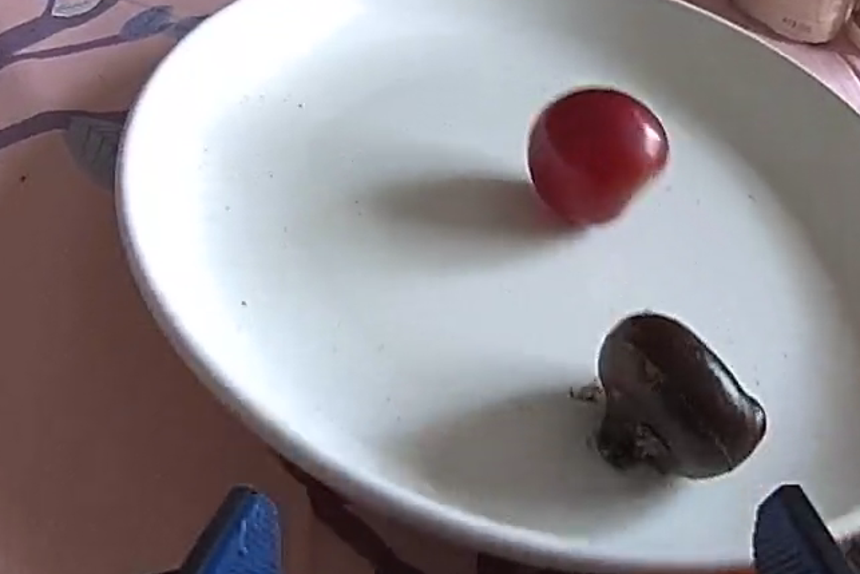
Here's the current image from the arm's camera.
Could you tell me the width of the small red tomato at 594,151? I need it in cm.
The breadth of the small red tomato at 594,151 is about 4.0 centimetres.
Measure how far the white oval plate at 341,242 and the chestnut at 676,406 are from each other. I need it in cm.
The distance separating the white oval plate at 341,242 and the chestnut at 676,406 is roughly 10.8 centimetres.
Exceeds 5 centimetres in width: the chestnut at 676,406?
nope
